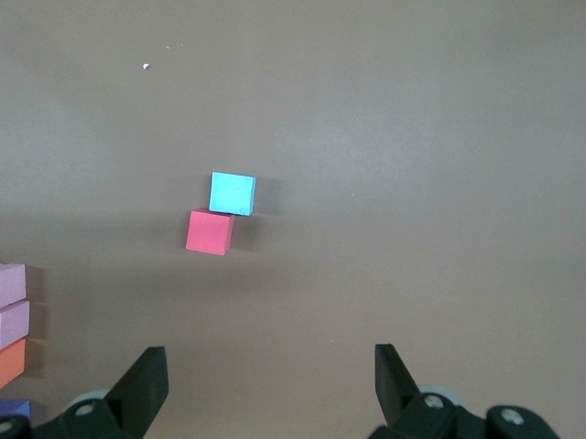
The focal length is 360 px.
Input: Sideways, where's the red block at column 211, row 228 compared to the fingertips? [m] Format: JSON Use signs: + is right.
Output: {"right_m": -0.113}
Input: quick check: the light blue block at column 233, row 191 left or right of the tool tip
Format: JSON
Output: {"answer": "left"}
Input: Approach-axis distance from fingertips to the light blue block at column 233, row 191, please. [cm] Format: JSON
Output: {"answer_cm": 37.7}
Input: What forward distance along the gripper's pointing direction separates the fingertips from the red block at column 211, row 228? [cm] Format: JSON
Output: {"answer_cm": 37.6}
